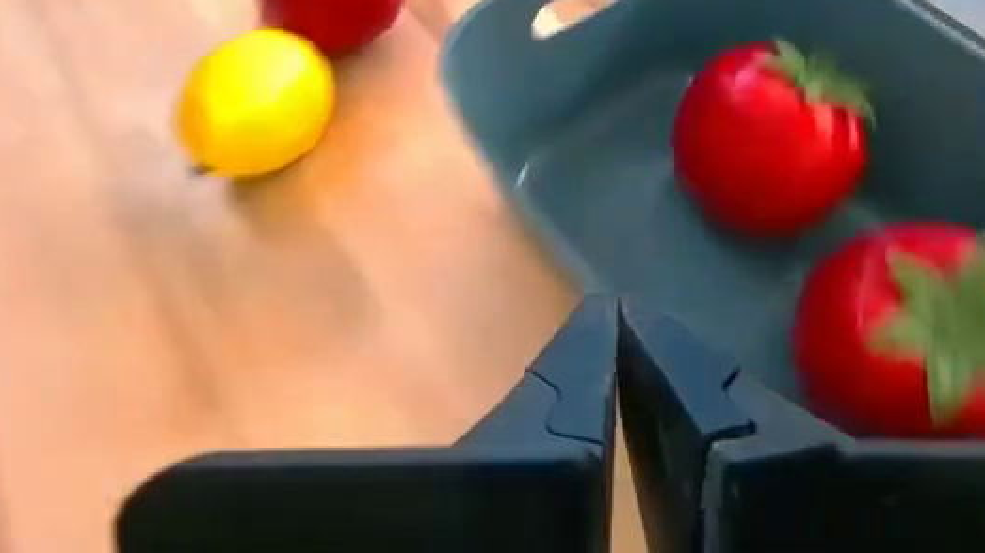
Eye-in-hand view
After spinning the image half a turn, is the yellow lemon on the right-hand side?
Yes

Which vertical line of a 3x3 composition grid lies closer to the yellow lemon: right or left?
Left

